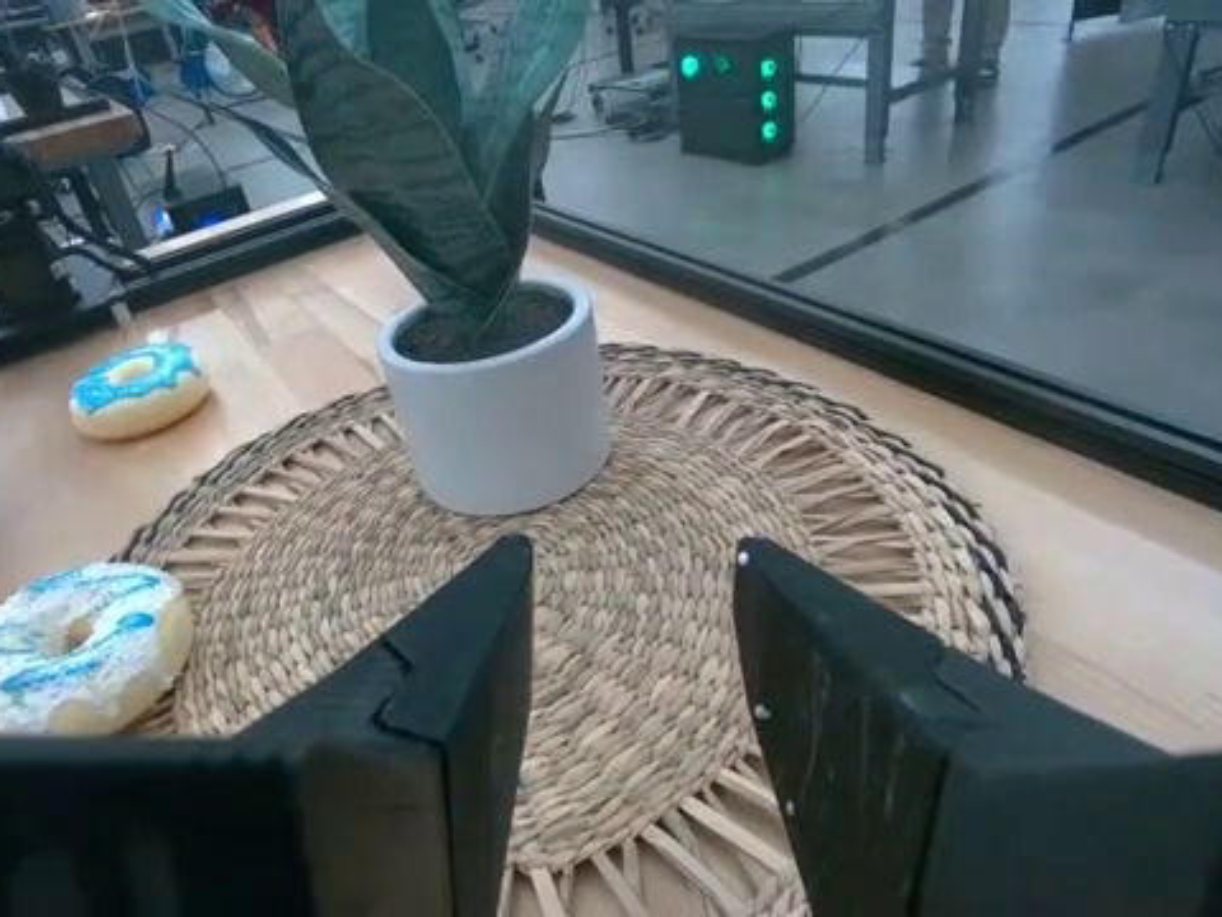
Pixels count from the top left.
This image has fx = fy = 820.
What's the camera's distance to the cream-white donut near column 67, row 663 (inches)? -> 11.4 in
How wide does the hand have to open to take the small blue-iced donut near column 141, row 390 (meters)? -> 0.079 m
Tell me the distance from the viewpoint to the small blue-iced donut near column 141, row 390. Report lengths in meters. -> 0.489 m
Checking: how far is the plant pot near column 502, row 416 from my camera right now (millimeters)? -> 340 mm
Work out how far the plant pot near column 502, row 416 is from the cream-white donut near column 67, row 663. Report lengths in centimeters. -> 18.4 cm
